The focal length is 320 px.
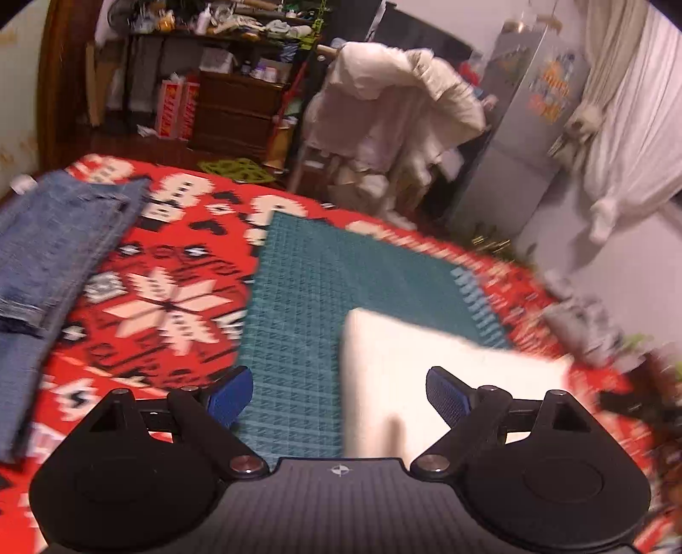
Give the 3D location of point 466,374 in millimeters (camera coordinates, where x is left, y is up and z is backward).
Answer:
(-102, -62, -238)

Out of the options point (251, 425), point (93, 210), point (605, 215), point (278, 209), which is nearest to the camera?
point (251, 425)

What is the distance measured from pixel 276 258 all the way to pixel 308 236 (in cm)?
6.3

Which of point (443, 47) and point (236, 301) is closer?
point (236, 301)

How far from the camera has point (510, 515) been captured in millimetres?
40

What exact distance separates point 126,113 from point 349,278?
88.65 inches

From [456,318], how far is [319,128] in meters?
0.834

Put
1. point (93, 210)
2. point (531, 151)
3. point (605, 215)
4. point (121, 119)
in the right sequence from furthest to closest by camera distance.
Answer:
point (121, 119), point (531, 151), point (605, 215), point (93, 210)

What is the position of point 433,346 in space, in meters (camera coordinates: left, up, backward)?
(-0.075, -0.039, -0.243)

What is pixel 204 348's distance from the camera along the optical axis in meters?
0.208

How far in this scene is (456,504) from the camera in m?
0.047

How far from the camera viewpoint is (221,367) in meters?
0.203

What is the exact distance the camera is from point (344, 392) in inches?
8.45

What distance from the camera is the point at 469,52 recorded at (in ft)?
4.544

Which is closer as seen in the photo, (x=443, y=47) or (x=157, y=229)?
(x=157, y=229)

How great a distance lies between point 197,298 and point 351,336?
12.5 centimetres

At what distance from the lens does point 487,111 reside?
132.2cm

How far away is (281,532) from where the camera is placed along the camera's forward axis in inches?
1.62

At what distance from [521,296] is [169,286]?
18.57 inches

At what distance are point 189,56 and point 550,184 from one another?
232.0 cm

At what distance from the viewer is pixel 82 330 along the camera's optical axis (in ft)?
0.569

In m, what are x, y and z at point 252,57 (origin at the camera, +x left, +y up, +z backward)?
(0.476, 1.308, -1.314)

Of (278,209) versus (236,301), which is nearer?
(236,301)
